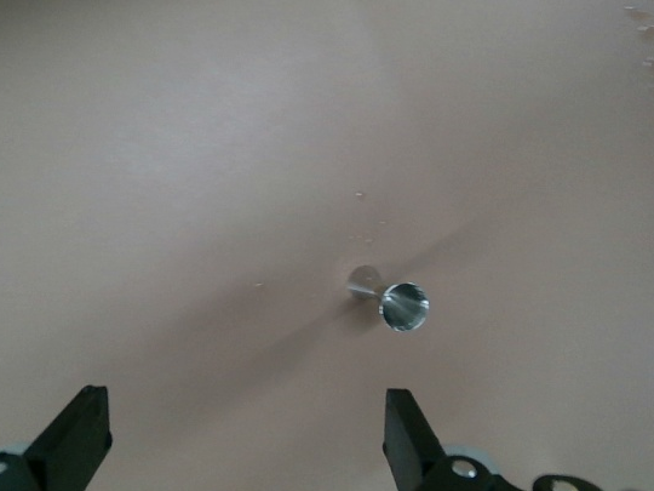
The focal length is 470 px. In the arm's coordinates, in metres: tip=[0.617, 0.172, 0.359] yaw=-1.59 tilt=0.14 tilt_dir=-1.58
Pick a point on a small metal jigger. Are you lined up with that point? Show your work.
Small metal jigger: pixel (402, 301)
Where the gripper would land: (223, 247)
Offset right in the image ≈ 0.174 m
Offset up in the image ≈ -0.049 m
Image right, in the arm's axes = (cos(yaw), sin(yaw)) = (cos(-1.59), sin(-1.59)) = (-0.019, -1.000)
Image up, in the arm's axes = (-sin(yaw), cos(yaw)) = (1.000, -0.019)
Move = offset right × image right + offset up × image up = 0.174 × (-0.019, -1.000) + (-0.049) × (1.000, -0.019) = (-0.052, -0.173) m
New position = tip + move = (0.617, 0.172) + (-0.052, -0.173) = (0.565, -0.001) m
Distance to move = √((-0.052)² + (-0.173)²) = 0.181 m
Lined up (within 0.02 m)? 0.181 ≥ 0.02, so no
